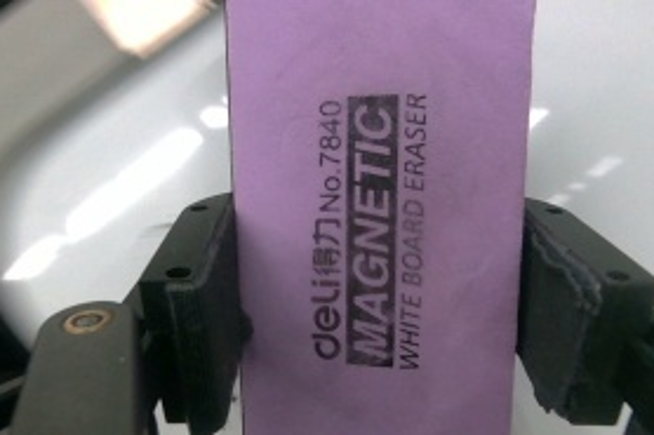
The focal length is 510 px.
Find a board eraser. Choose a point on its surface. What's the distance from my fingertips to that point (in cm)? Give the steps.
Where the fingertips would meet: at (361, 260), depth ~ 10.8 cm
Board eraser: at (377, 88), depth ~ 9.2 cm
Forward = object depth - fingertip depth = 9.2 - 10.8 = -1.6 cm
Right of the fingertips ~ 0.2 cm
Down from the fingertips ~ -3.0 cm
Total distance = sqrt(forward**2 + right**2 + down**2) = sqrt((-1.6)**2 + 0.2**2 + (-3.0)**2) = 3.4 cm
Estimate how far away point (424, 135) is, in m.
0.092
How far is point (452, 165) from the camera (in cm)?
9.2
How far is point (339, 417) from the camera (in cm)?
10.4
